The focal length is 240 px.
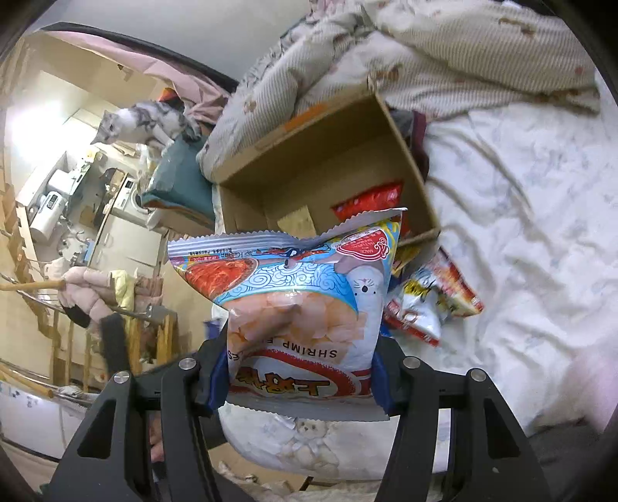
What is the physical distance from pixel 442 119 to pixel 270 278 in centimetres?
39.9

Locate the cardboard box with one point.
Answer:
[406, 156]

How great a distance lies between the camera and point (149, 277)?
2.29 m

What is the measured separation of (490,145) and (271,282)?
35.2 cm

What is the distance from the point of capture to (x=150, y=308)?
1.57 m

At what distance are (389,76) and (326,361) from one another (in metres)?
0.55

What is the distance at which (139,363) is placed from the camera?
1.36 m

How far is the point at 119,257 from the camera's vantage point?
2.06 m

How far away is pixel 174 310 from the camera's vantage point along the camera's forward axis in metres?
1.82

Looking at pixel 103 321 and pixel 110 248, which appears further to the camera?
pixel 110 248

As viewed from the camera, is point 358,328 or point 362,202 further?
point 362,202

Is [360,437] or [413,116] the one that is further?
[413,116]

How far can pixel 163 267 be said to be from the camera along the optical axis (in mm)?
2349

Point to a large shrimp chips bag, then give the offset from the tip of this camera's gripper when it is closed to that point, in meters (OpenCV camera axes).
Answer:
(293, 300), offset (-0.003, -0.021, -0.045)

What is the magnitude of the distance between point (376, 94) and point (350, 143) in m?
0.11

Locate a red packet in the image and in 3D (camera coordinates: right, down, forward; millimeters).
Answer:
[371,200], at (89, -70, 279)

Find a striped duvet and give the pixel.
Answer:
(443, 46)

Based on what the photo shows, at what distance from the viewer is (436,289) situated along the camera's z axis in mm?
208

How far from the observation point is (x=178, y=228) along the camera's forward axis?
107.1 centimetres

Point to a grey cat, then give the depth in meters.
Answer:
[142,120], 0.579 meters

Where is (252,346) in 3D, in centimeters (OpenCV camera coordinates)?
(-1.8, 3.4, 8.5)

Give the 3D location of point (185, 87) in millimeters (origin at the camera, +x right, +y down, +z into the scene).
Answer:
(-516, -766, 781)
